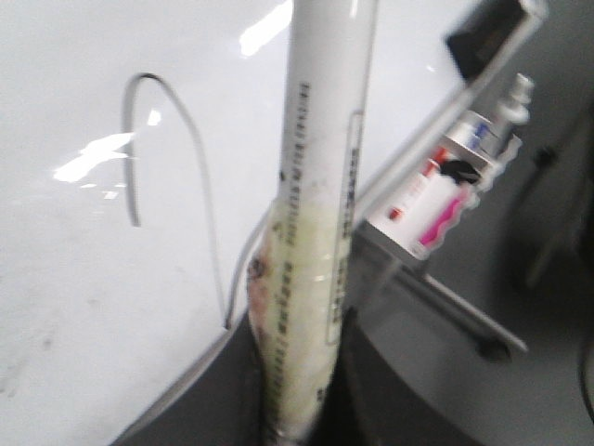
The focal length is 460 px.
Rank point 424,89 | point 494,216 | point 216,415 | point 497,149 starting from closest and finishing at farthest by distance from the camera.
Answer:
1. point 216,415
2. point 424,89
3. point 497,149
4. point 494,216

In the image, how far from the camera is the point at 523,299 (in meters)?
1.308

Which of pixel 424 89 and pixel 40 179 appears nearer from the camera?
pixel 40 179

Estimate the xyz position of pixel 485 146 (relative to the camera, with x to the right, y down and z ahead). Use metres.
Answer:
(0.286, -0.088, 0.699)

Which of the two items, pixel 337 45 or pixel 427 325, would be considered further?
pixel 427 325

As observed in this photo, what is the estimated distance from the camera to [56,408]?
0.270m

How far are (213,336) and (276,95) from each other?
0.186 m

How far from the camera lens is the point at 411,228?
576mm

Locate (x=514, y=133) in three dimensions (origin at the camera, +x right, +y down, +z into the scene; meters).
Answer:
(0.316, -0.103, 0.671)

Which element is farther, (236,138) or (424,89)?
(424,89)

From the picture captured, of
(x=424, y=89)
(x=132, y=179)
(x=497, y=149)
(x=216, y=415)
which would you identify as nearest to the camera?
(x=216, y=415)

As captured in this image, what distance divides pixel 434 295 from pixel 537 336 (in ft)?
0.941

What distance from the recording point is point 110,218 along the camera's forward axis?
28.5cm

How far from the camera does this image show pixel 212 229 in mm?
325

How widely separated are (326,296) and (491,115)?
701 mm

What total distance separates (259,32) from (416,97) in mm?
180

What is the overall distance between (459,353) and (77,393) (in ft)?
3.688

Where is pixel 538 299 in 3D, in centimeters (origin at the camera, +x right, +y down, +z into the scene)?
(68.4, 27.0, 131.0)

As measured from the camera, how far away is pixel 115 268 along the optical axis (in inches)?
11.31

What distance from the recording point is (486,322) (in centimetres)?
124.4

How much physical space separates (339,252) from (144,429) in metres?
0.041

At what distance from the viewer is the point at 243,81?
0.338 meters

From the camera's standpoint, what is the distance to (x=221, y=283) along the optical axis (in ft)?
1.082
